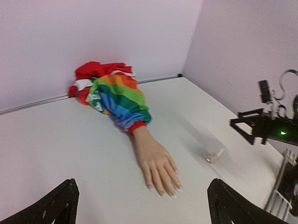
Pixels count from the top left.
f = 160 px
1. Out of the spot at (142,45) and the nails at (172,197), which is closer in?
The nails at (172,197) is nearer.
2. How far off is the nails at (172,197) from the spot at (73,206)? Roughly is fine.
I'd say 12 inches.
3. If I drew a straight line from the spot at (241,58) to the spot at (276,126), how long would it be? Roughly is fine.
approx 19 inches
4. What is the distance between the spot at (142,45) and the spot at (43,95), measured point to point? Roughly is fine.
About 19 inches apart.
5. distance from the spot at (46,47) to the spot at (27,145)? Roughly is fine.
They're about 13 inches apart.
6. how far behind the spot at (27,145), depth-wise, is the spot at (46,47)? Roughly is fine.
Roughly 3 inches.
7. Which lies at the greater depth: the spot at (43,95) or the spot at (241,58)?
The spot at (241,58) is more distant.
